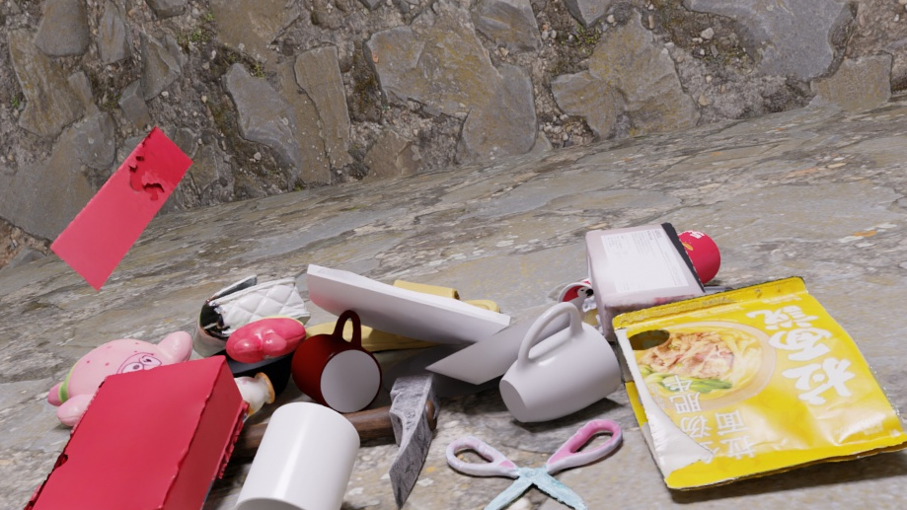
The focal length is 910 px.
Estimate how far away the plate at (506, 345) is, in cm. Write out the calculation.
Opposite edges: (444, 375), (566, 315)
True size across the view: about 13.4 cm
Apparent size = sqrt((566 - 444)^2 + (375 - 315)^2) = 136 px
Distance = focal length * true size / apparent size = 910 * 13.4 / 136 = 89.7 cm
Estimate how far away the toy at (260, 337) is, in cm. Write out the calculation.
Opposite edges: (224, 349), (305, 329)
True size across the view: about 9.2 cm
Apparent size = sqrt((305 - 224)^2 + (349 - 329)^2) = 83 px
Distance = focal length * true size / apparent size = 910 * 9.2 / 83 = 100.9 cm
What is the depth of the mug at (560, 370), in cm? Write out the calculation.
Opposite edges: (502, 400), (604, 338)
True size across the view: about 10.6 cm
Apparent size = sqrt((604 - 502)^2 + (400 - 338)^2) = 119 px
Distance = focal length * true size / apparent size = 910 * 10.6 / 119 = 81.1 cm
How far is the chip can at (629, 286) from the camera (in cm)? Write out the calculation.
Opposite edges: (560, 299), (697, 232)
True size across the view: about 17.5 cm
Apparent size = sqrt((697 - 560)^2 + (299 - 232)^2) = 153 px
Distance = focal length * true size / apparent size = 910 * 17.5 / 153 = 104.1 cm
